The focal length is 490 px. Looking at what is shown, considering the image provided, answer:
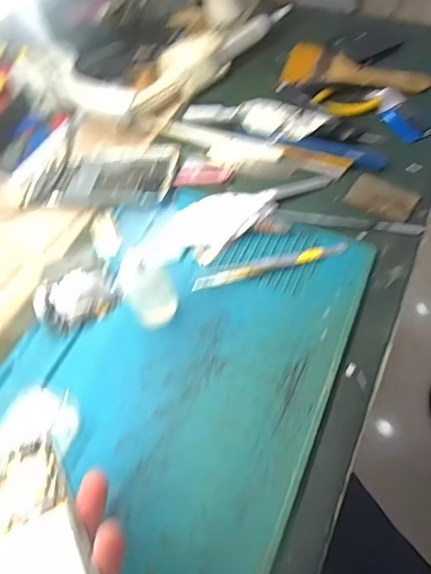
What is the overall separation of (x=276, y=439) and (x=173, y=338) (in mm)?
113

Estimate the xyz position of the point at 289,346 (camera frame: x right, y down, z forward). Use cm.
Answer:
(5.9, 4.5, 40.1)

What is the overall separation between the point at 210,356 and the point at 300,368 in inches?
2.81

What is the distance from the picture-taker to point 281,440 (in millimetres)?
366

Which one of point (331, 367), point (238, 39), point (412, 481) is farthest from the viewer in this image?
point (412, 481)

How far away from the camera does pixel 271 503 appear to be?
34.8 centimetres

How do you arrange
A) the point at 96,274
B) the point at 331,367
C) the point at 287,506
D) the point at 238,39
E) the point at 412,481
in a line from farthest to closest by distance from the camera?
the point at 412,481 → the point at 238,39 → the point at 96,274 → the point at 331,367 → the point at 287,506

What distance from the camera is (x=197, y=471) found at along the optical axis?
0.365 metres

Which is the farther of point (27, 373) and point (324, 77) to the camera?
point (324, 77)

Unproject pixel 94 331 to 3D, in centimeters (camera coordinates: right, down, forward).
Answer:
(-10.0, 3.5, 42.8)

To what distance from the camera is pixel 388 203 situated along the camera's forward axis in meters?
0.453

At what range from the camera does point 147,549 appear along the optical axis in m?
0.347

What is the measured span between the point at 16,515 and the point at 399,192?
1.287 ft

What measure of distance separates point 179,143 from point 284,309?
0.216 meters

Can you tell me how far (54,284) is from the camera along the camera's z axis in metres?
0.431

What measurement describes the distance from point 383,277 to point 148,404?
0.217 m

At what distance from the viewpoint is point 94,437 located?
38.3 cm

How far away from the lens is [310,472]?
0.356 meters

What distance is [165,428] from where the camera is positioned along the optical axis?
38.2 centimetres

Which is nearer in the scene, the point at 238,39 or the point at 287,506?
the point at 287,506

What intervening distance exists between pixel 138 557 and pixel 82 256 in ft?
0.778

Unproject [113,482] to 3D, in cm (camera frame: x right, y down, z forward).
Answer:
(-6.9, 13.2, 36.8)

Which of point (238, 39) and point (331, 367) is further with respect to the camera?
point (238, 39)
